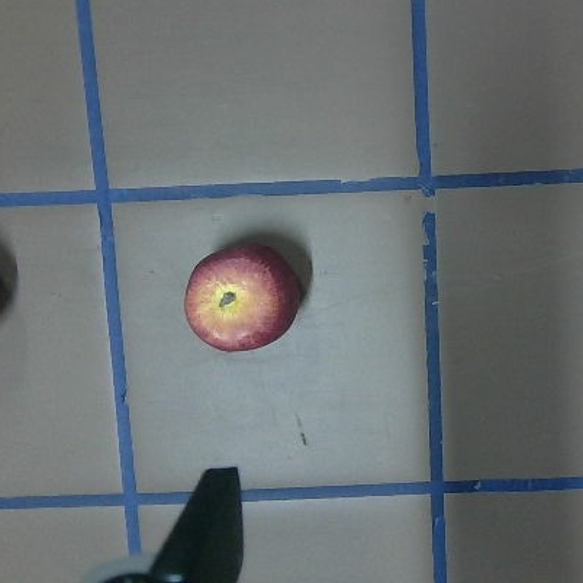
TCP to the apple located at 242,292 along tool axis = 289 millimeters
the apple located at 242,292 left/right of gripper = Left
